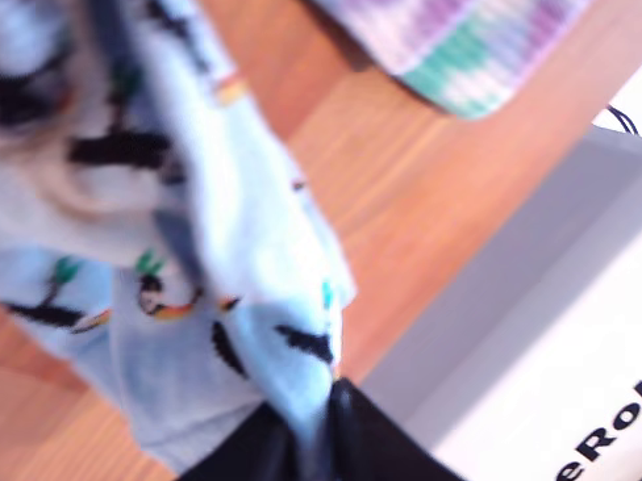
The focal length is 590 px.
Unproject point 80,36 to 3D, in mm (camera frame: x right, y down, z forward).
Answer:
(-48, -41, 119)

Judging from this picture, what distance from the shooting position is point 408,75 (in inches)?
6.35

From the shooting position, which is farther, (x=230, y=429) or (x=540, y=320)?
(x=540, y=320)

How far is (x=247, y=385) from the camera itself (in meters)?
0.122

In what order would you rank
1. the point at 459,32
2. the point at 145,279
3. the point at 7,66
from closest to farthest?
1. the point at 7,66
2. the point at 145,279
3. the point at 459,32

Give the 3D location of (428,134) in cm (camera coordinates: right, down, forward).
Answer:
(3.2, -3.2, 18.3)

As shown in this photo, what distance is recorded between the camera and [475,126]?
18.8 cm

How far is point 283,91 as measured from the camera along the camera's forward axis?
0.520 feet

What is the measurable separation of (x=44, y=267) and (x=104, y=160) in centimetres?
3.4

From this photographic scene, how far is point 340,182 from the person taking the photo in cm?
17.7

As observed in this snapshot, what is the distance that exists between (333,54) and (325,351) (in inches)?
3.32

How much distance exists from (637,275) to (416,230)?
95mm

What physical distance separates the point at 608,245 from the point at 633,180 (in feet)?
0.085

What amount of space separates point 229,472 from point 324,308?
0.040 metres

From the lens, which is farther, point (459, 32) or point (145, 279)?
point (459, 32)

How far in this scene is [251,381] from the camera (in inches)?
4.63

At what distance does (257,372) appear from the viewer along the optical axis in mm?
111

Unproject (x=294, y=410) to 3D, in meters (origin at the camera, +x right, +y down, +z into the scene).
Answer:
(-0.005, 0.031, 0.106)

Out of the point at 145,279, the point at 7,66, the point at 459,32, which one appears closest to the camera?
the point at 7,66

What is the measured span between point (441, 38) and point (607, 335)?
0.491 ft

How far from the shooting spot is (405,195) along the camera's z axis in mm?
189

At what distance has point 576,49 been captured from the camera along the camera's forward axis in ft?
0.626

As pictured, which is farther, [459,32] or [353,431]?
[459,32]
